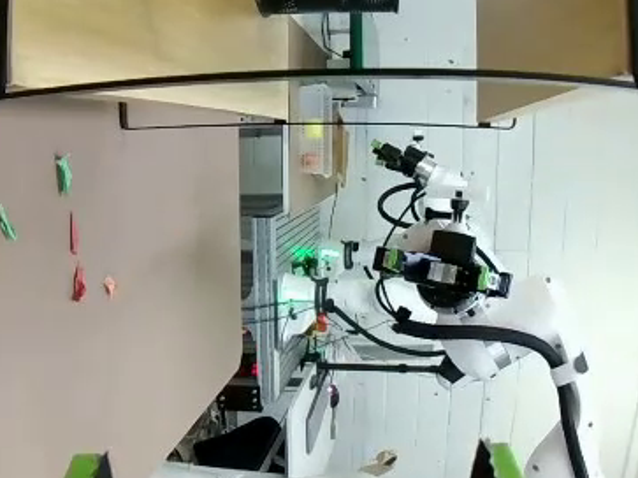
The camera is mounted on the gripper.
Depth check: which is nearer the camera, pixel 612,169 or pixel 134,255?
pixel 134,255
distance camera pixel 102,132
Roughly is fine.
around 55 centimetres
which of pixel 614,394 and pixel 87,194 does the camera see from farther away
pixel 614,394
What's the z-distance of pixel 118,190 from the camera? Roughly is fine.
around 58 centimetres
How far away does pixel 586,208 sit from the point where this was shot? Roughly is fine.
around 346 centimetres
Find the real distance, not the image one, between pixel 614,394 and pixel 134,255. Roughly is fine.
around 370 centimetres
